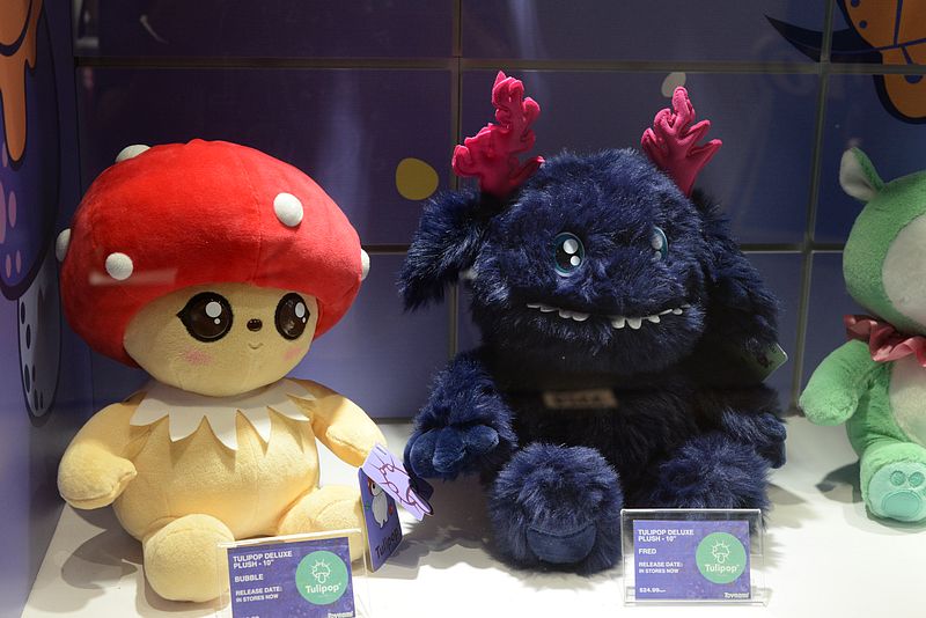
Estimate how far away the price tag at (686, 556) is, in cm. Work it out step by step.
Edge pixels: (622, 556), (763, 556)
Real size ≈ 8.2 cm
Apparent size = 763 − 622 = 141 px
Focal length ≈ 1280 px
Depth = focal length × real size ÷ apparent size = 1280 × 8.2 ÷ 141 = 74.4 cm
